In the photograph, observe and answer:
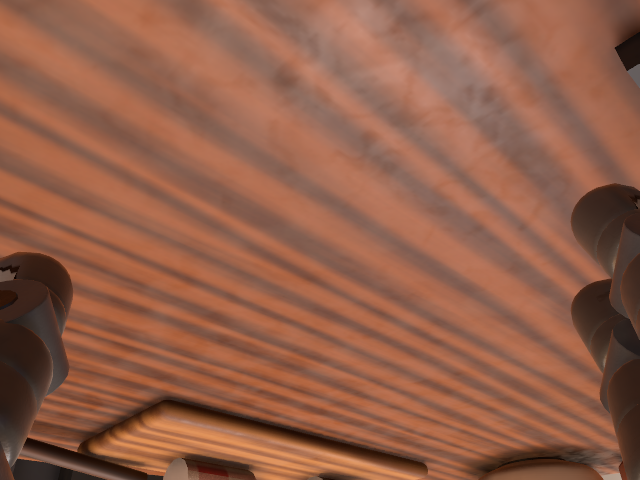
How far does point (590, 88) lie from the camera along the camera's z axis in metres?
0.368

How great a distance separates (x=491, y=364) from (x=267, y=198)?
0.435 metres

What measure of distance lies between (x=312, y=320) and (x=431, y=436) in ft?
1.615

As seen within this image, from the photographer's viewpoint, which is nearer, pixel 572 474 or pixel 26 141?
pixel 26 141

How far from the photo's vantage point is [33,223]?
46.6cm

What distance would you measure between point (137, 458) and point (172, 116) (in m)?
0.746

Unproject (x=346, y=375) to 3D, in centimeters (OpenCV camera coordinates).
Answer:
(3.5, 17.9, 75.2)

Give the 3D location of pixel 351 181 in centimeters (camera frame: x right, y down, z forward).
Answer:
(2.4, -4.5, 43.5)

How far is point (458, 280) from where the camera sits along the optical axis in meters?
0.560

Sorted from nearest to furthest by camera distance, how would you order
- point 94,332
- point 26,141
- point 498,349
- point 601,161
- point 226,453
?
point 26,141, point 601,161, point 94,332, point 498,349, point 226,453

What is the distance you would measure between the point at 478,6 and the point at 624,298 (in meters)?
0.265

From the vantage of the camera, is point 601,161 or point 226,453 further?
point 226,453

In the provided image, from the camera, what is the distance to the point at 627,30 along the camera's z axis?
1.092 ft

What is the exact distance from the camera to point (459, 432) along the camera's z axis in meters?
0.976

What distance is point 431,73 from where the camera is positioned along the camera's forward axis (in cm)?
35.4

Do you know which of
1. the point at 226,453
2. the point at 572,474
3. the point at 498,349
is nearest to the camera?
the point at 498,349

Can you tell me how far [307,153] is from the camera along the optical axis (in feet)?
1.342

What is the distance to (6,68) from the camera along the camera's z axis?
0.342 metres

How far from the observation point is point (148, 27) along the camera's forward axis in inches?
12.69

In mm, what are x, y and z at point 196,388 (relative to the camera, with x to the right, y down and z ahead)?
(-168, 202, 775)

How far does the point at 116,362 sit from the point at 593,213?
0.674 m

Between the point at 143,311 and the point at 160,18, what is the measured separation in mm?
353

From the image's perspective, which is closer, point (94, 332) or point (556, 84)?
point (556, 84)
